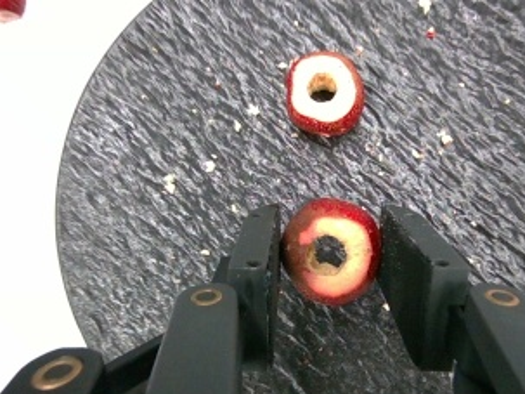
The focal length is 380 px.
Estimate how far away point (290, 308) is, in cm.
14.8
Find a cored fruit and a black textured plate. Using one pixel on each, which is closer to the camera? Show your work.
Cored fruit: pixel (350, 259), depth ≈ 8.7 cm
Black textured plate: pixel (518, 190), depth ≈ 13.8 cm
Compare the depths: 8.7 < 13.8
Closer to the camera: cored fruit
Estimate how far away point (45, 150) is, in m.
0.177
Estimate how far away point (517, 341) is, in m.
0.055
